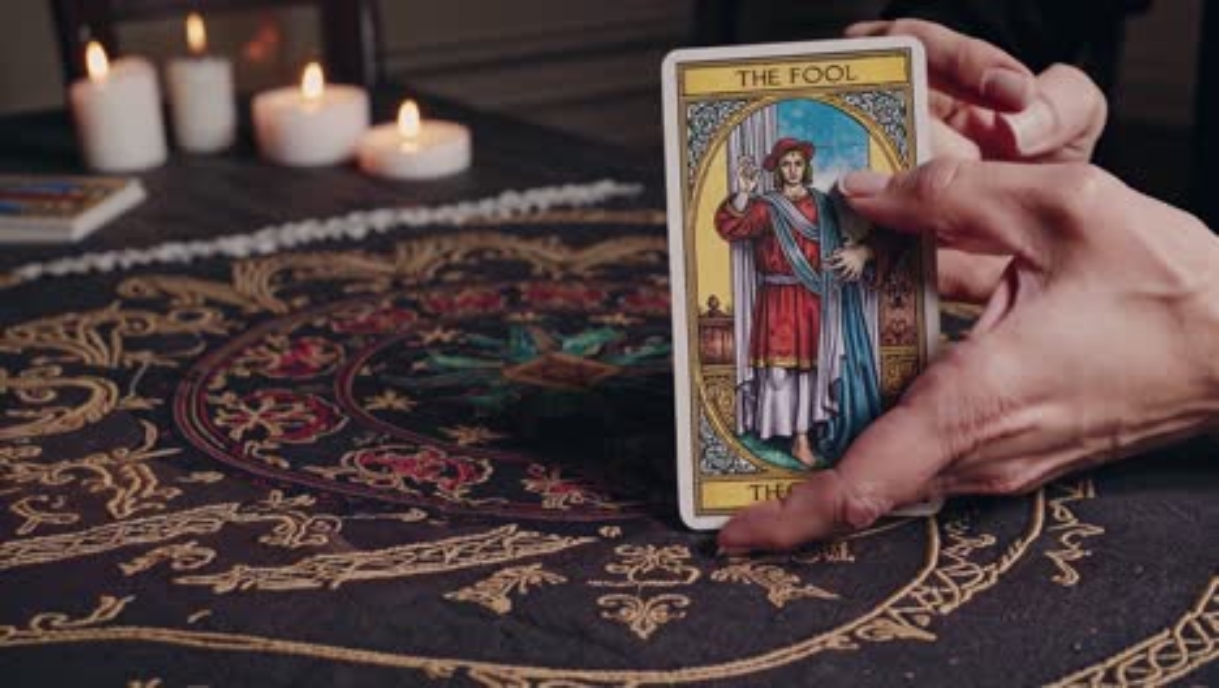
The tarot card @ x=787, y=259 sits fifty-nine centimetres from the camera.
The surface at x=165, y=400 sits sixty-eight centimetres from the camera.
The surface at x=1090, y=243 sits fifty-seven centimetres from the camera.
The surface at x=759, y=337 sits fifty-nine centimetres from the camera.
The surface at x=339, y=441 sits sixty-four centimetres from the camera.
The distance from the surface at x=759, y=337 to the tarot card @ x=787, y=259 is two centimetres.
